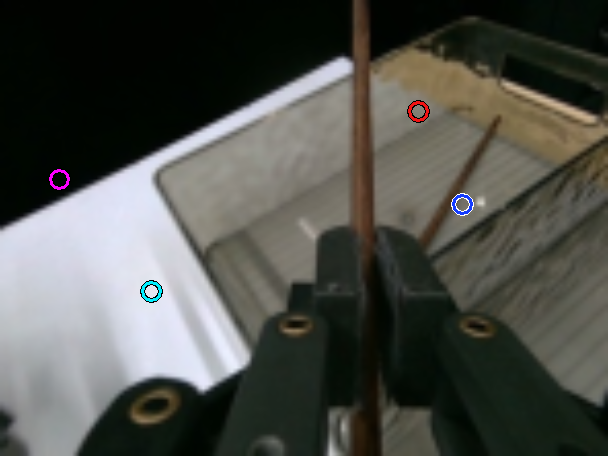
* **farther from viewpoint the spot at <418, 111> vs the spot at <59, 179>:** The spot at <59, 179>
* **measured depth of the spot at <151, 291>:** 0.291 metres
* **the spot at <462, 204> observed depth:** 0.282 metres
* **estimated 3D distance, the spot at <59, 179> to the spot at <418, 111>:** 0.439 metres
